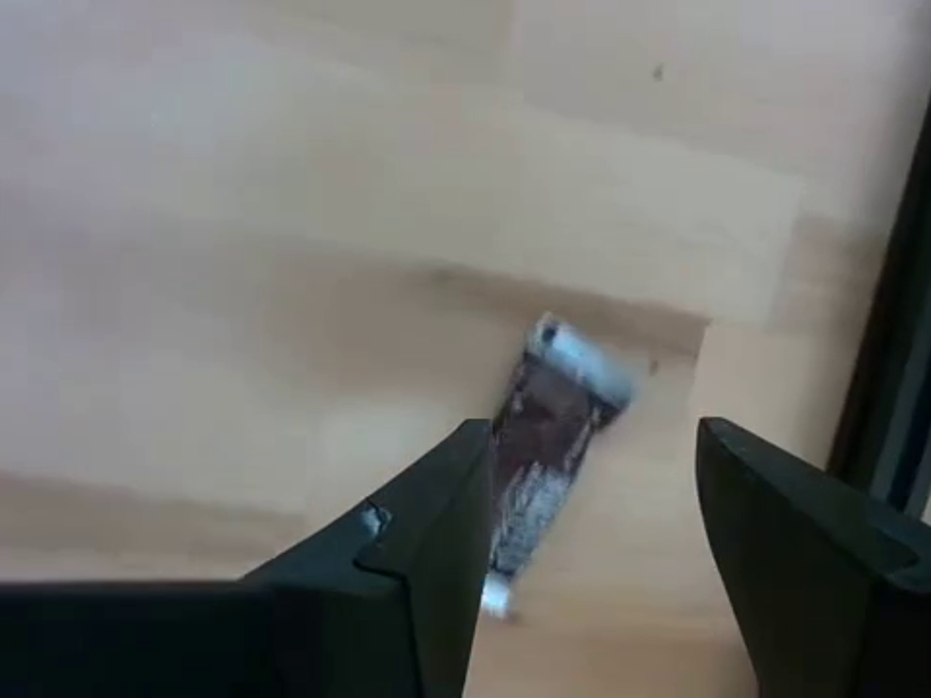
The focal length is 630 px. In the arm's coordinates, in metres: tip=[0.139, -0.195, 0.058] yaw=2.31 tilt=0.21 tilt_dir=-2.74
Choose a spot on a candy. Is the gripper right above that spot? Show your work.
Candy: pixel (540, 450)
Where the gripper would land: (572, 375)
Gap right in the image ≈ -0.009 m
Gap up in the image ≈ -0.020 m
Image right, in the arm's axes = (cos(yaw), sin(yaw)) = (cos(2.31), sin(2.31)) = (-0.674, 0.739)
Image up, in the arm's axes = (-sin(yaw), cos(yaw)) = (-0.739, -0.674)
Move = gap right · image right + gap up · image up = -0.009 · (-0.674, 0.739) + (-0.020) · (-0.739, -0.674) = (0.021, 0.007) m
Target = tip + move = (0.139, -0.195) + (0.021, 0.007) = (0.160, -0.188) m
Distance to move = √(0.021² + 0.007²) = 0.022 m
Lined up (within 0.02 m)? 0.022 ≥ 0.02, so no
